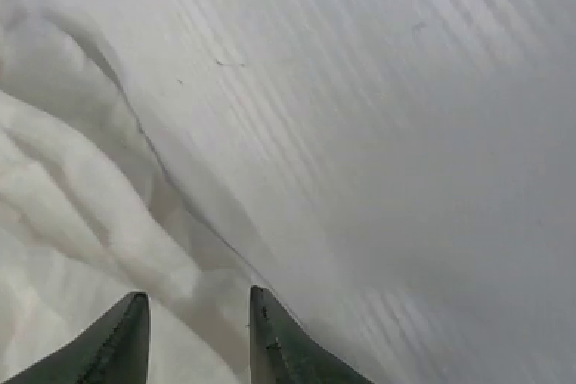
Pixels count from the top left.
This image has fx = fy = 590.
Which side of the fingers is the white cloth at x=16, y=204 on, and how far over? Answer: Left by 5.9 centimetres
How far is the white cloth beyond where the jaws currently end, along the gripper axis? Answer: ~4.5 centimetres
